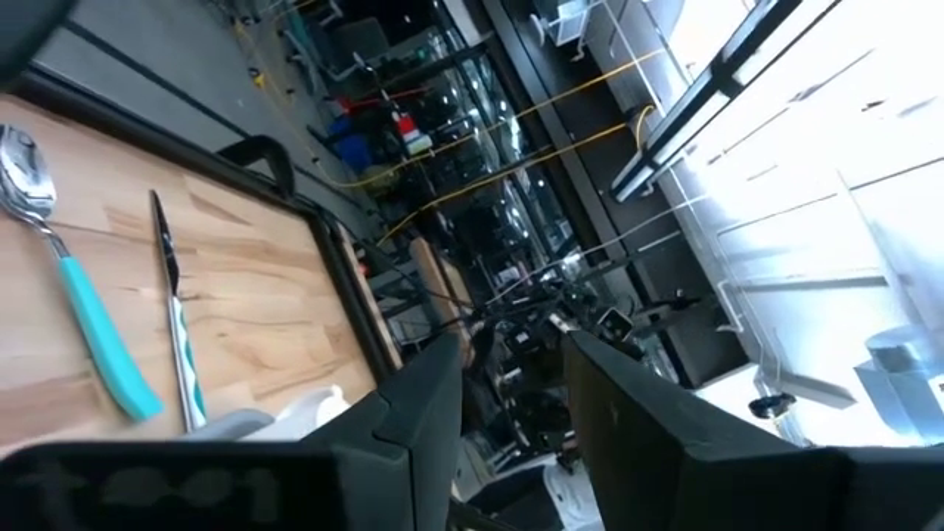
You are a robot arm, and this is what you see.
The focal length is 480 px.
What vertical correction in the tool frame aligns the tool tip with the knife? I need it in centimetres. No need to be exact.
Down: 14 centimetres
Horizontal and vertical move so the jaws point at the spoon? I need it in centimetres. No need to be exact.
Left: 27 centimetres, up: 0 centimetres
Give me the range from the camera to the knife. I need it in centimetres. No need to be exact.
34 centimetres
What's the distance to the spoon from the camera position? I need it in centimetres. No need to be exact.
28 centimetres
